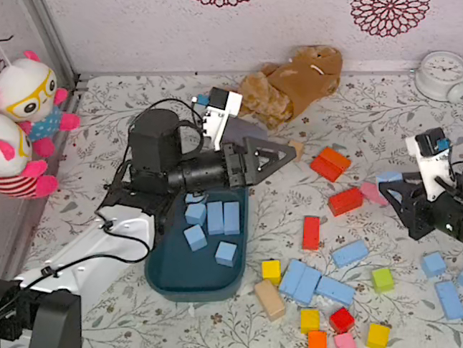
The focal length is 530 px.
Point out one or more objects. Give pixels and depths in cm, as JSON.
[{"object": "yellow cube near bin", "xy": [271, 269], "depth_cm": 91.8}, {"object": "yellow cube", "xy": [378, 336], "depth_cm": 84.6}, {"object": "white plush with glasses", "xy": [26, 90], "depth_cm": 94.6}, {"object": "long orange block", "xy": [318, 341], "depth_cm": 85.8}, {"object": "red cube", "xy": [342, 320], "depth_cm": 86.7}, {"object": "green cube block", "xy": [383, 278], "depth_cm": 90.4}]
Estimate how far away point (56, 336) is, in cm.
43.9
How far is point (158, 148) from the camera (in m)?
0.659
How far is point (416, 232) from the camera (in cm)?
72.5
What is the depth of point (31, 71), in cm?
96.8
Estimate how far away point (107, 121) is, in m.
1.162
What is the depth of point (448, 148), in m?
0.685
